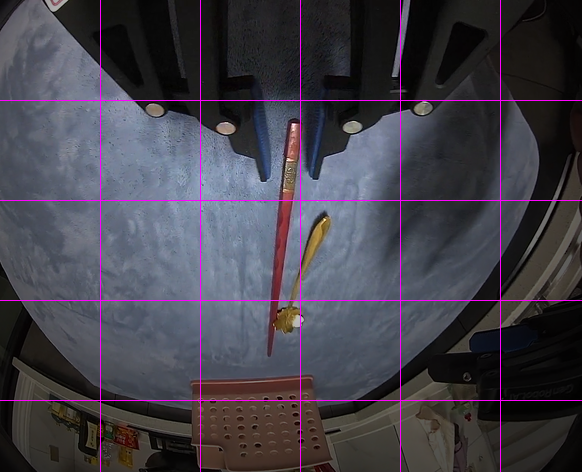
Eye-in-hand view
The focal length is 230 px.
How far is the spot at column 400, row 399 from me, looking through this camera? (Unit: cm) 44.8 cm
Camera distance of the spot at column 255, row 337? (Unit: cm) 22.0 cm
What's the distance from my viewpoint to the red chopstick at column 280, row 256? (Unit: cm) 15.9 cm
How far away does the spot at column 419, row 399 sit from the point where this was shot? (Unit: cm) 63.5 cm
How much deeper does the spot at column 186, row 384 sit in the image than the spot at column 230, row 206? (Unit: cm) 15.0 cm
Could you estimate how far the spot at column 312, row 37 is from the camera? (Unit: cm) 8.6 cm
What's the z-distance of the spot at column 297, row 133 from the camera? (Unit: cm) 11.3 cm
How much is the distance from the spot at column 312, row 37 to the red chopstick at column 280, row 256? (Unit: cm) 13.6 cm
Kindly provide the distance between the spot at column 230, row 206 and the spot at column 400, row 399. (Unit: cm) 63.3 cm
